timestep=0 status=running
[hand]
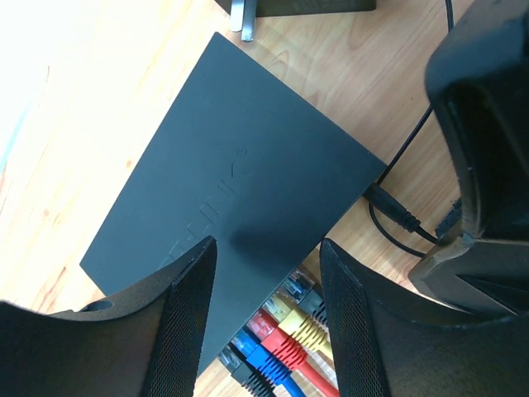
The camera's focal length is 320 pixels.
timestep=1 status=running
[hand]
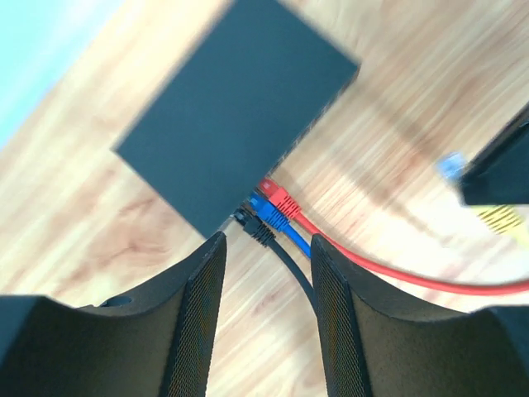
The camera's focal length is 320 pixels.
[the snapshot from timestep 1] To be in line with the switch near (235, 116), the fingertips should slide 23 mm left.
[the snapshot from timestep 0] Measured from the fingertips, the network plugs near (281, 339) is 52 mm away.
